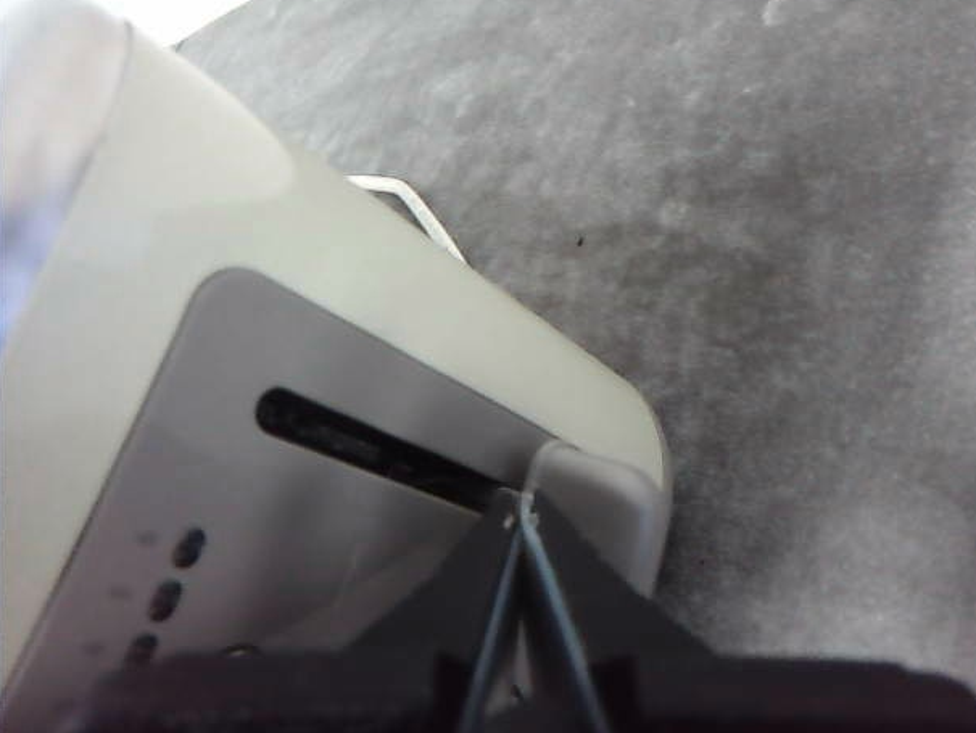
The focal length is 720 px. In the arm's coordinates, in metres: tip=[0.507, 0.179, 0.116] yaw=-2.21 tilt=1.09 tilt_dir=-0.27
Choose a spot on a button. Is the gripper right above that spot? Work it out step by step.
Button: at (599, 501)
Spot straight below the gripper: (733, 659)
Offset right in the picture ≈ -0.004 m
Offset up in the picture ≈ 0.022 m
Picture right, in the arm's axes = (cos(yaw), sin(yaw)) = (cos(-2.21), sin(-2.21)) = (-0.597, -0.803)
Picture up, in the arm's axes = (-sin(yaw), cos(yaw)) = (0.803, -0.597)
Move = offset right · picture right + offset up · picture up = -0.004 · (-0.597, -0.803) + 0.022 · (0.803, -0.597) = (0.020, -0.010) m
Goal = tip + move = (0.507, 0.179) + (0.020, -0.010) = (0.527, 0.169) m
Length of the move = √(0.020² + (-0.010)²) = 0.022 m
Lined up (within 0.02 m)? 0.022 ≥ 0.02, so no
